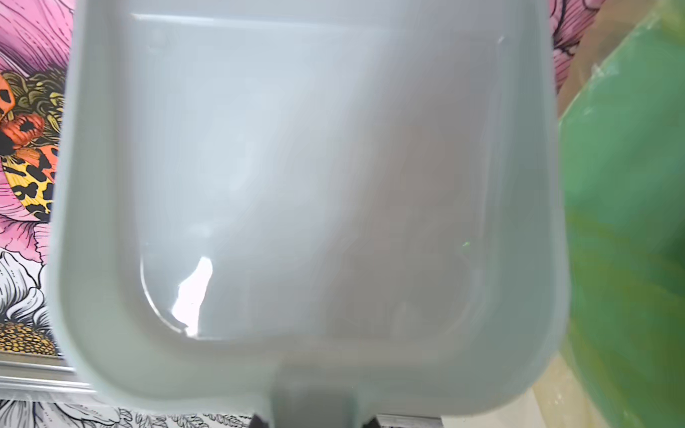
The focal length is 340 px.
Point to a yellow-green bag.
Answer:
[678,245]

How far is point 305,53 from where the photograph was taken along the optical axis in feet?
0.313

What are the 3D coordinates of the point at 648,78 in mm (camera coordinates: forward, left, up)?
(214, -176, 73)

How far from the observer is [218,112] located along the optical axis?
0.092 metres

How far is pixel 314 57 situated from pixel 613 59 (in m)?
0.205

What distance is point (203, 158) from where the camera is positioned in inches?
3.56

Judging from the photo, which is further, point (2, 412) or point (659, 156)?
point (2, 412)

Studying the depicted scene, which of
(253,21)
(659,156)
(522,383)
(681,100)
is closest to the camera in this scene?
(522,383)

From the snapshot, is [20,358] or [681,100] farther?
[20,358]

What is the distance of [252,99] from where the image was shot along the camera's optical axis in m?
0.093

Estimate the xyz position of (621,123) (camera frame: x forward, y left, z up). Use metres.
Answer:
(0.233, -0.175, 0.053)

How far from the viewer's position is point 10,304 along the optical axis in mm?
382

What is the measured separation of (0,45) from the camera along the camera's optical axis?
224 millimetres

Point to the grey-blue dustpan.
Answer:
(308, 183)

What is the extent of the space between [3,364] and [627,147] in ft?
2.371

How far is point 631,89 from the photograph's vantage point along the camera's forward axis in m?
0.220

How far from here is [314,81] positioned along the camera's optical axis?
96mm

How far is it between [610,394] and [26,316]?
581 millimetres

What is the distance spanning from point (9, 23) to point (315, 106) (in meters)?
0.271
